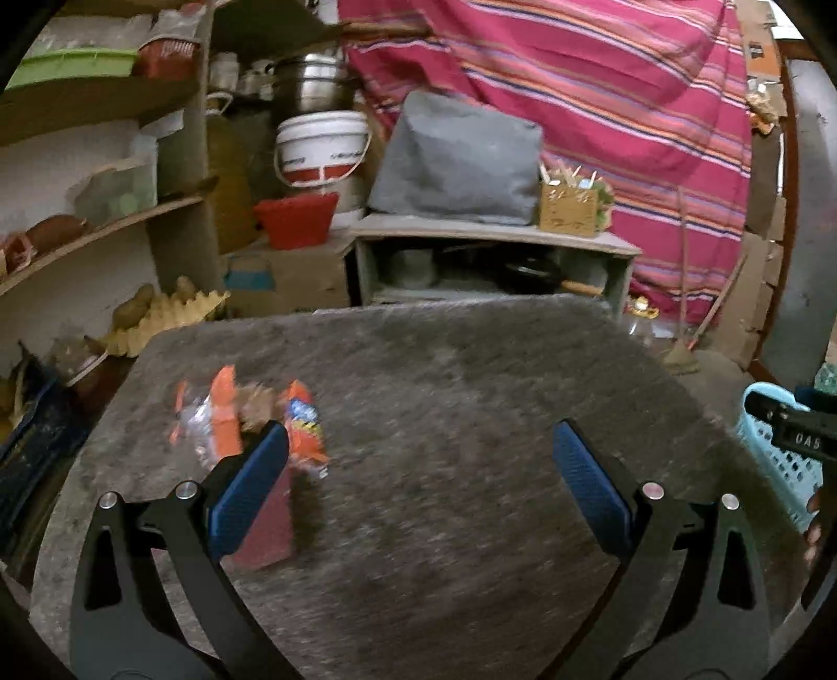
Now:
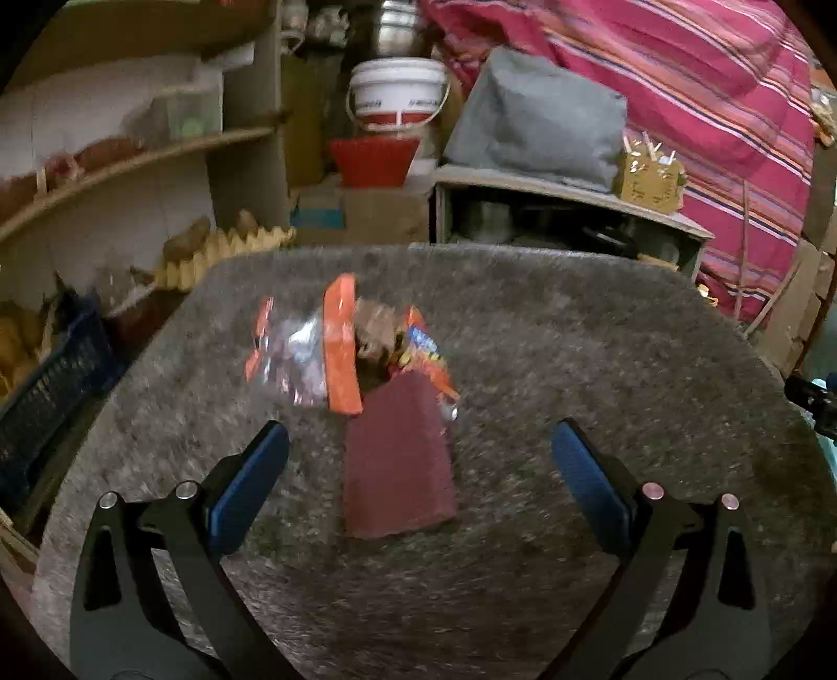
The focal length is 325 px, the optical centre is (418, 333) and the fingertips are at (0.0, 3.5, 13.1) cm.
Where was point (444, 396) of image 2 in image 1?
[310, 460]
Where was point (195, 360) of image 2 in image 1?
[136, 430]
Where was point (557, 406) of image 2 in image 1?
[417, 463]
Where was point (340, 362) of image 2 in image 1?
[226, 436]
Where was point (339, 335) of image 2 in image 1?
[224, 414]
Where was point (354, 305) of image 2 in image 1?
[233, 390]
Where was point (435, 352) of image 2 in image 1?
[312, 421]
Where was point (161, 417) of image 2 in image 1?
[114, 478]
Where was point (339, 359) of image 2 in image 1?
[225, 434]
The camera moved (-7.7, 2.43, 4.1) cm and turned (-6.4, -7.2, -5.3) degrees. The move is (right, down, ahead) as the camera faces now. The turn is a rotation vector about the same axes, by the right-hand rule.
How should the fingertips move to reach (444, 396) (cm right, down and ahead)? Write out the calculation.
Match in image 1: (310, 460)
Lens distortion: too large to triangulate
Estimated depth ~ 20.8 cm
Right of the camera = (x - centre x) * depth / focal length = (444 - 418) * 20.8 / 325 = 1.7 cm
Down from the camera = (y - centre y) * depth / focal length = (396 - 333) * 20.8 / 325 = 4.0 cm
Offset = (right, down, depth) - fingertips = (1.7, 4.0, 20.8) - (0.0, 3.5, 13.1) = (1.7, 0.5, 7.7) cm
Between the fingers? no
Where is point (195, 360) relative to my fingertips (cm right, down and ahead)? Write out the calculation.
Match in image 1: (136, 430)
Lens distortion: too large to triangulate
Estimated depth ~ 24.0 cm
Right of the camera ~ -20.0 cm
Down from the camera ~ 2.4 cm
Offset = (right, down, depth) - fingertips = (-20.0, 2.4, 24.0) - (0.0, 3.5, 13.1) = (-20.0, -1.1, 10.9) cm
Between the fingers? no
